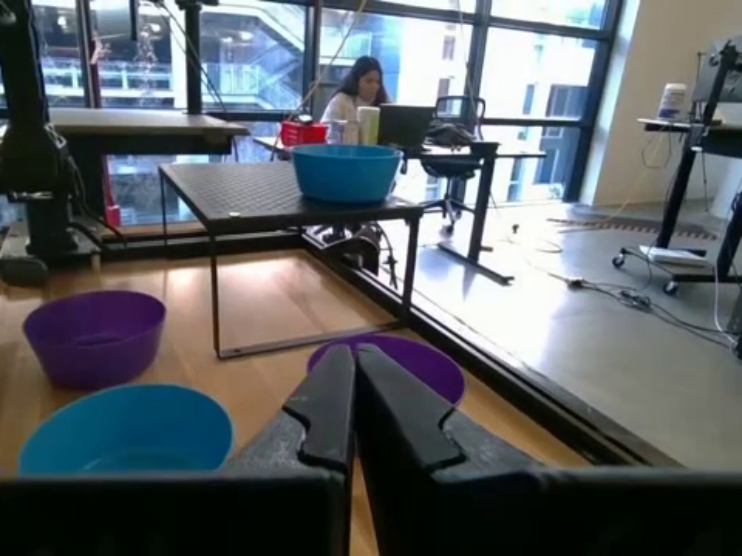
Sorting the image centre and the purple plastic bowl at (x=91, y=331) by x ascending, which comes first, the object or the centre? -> The object.
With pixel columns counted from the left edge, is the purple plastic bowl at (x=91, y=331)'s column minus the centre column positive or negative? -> Negative.
